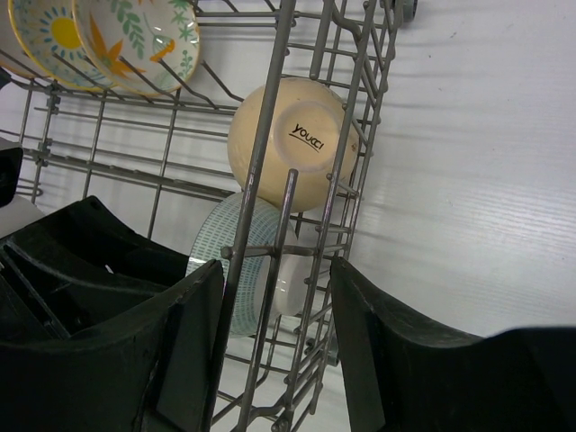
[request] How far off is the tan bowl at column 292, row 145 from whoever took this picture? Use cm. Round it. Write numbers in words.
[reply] twenty-four centimetres
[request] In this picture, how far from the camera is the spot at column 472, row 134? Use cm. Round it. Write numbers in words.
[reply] thirty-two centimetres
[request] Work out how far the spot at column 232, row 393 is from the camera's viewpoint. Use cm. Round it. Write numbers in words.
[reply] thirty-nine centimetres
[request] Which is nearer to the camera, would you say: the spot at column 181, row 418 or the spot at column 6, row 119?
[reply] the spot at column 181, row 418
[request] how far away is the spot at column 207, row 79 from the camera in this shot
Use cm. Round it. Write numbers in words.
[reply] forty centimetres
